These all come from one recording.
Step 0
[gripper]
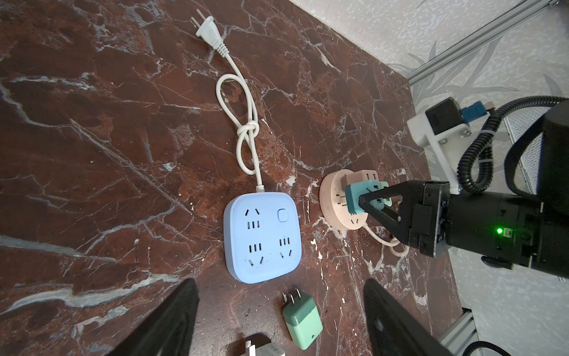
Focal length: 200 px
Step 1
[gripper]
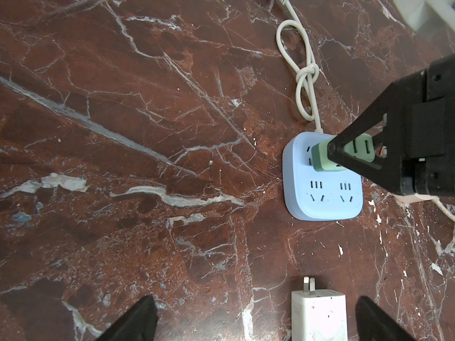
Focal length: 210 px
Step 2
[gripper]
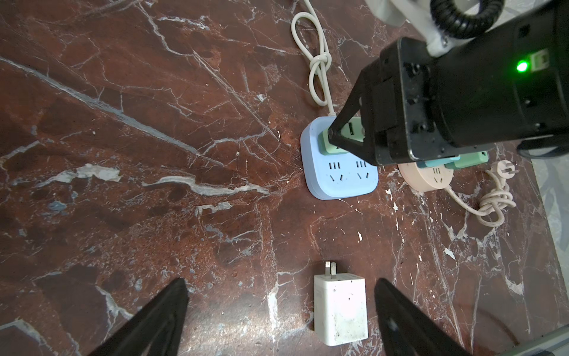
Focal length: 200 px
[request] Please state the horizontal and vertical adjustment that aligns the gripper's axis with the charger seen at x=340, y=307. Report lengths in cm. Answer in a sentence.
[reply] It needs 6.1cm right and 12.1cm down.
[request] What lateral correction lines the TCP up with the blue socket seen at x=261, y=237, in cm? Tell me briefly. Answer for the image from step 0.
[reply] 2.4cm left, more or less.
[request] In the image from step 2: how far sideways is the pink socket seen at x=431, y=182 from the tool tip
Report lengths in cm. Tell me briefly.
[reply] Estimate: 23.3cm right.
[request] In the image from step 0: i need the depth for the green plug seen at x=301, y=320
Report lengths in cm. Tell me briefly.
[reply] 25.2cm.
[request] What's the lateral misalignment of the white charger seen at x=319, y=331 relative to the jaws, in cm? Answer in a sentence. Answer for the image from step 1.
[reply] My estimate is 6.2cm right.
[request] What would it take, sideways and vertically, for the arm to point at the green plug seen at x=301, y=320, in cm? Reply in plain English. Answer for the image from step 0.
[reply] Needs 2.5cm right and 17.7cm down to point at the green plug seen at x=301, y=320.
